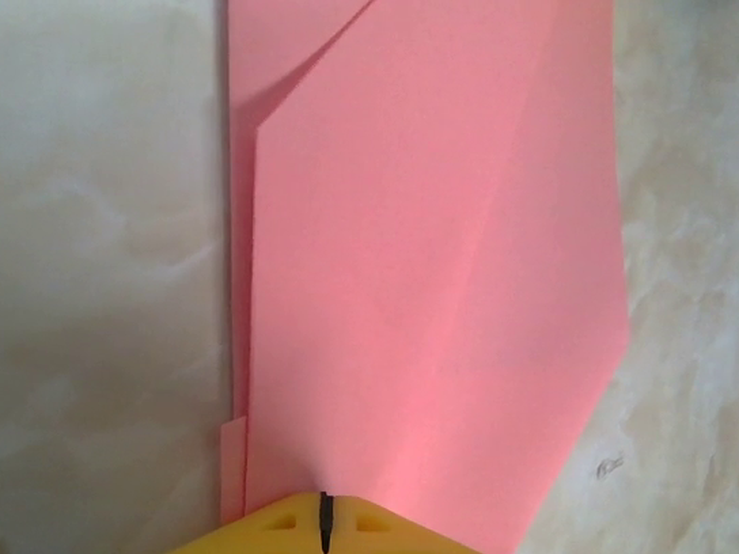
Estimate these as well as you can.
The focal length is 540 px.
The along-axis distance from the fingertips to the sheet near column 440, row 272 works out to 2.7 cm.
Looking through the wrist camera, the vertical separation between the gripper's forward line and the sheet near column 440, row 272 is 3.7 cm up.
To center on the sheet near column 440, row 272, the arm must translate right.
